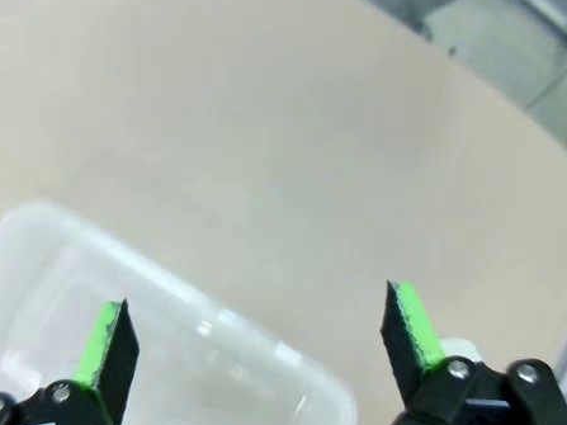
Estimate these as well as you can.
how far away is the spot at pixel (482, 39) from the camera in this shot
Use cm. about 155.4 cm
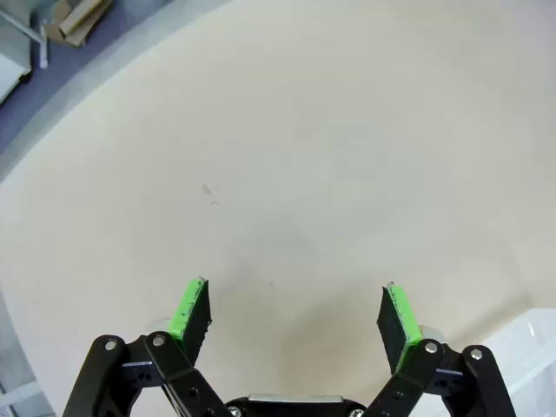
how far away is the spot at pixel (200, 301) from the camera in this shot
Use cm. about 12.4 cm
